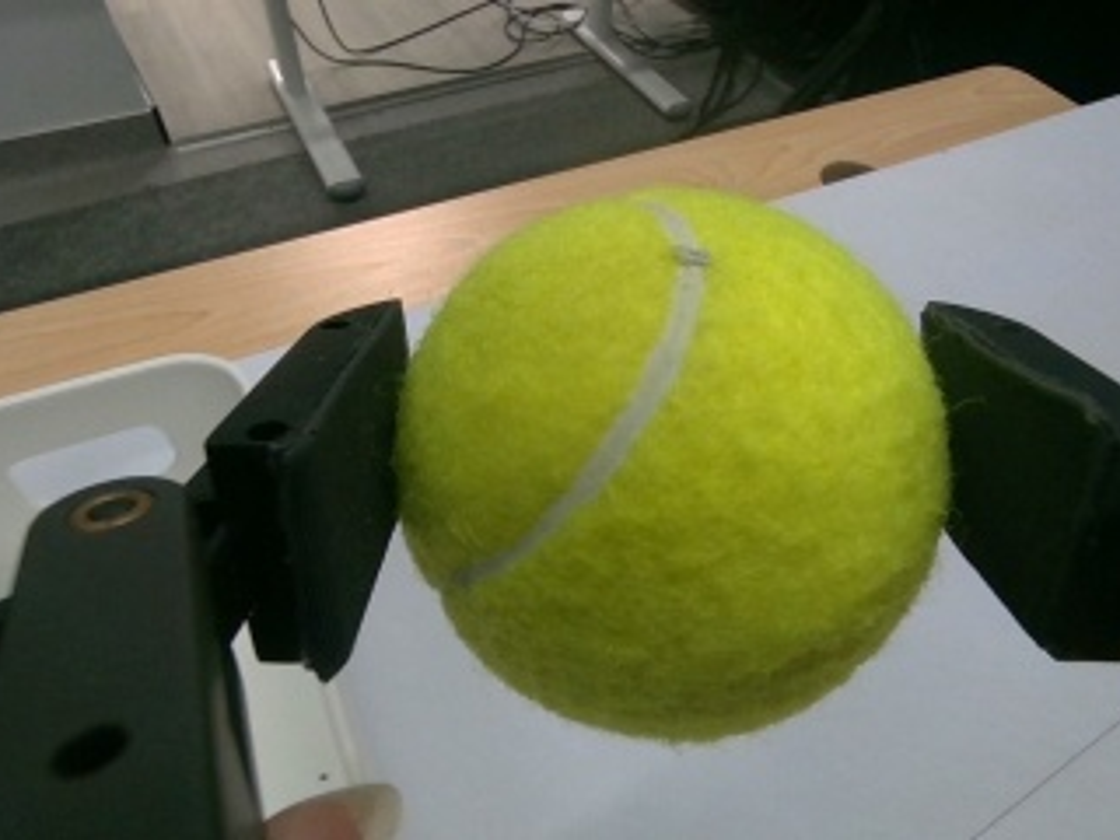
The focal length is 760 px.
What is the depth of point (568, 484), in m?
0.064
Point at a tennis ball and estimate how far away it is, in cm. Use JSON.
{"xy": [670, 435], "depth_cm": 6.2}
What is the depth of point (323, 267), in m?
0.413
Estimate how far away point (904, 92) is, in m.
0.596
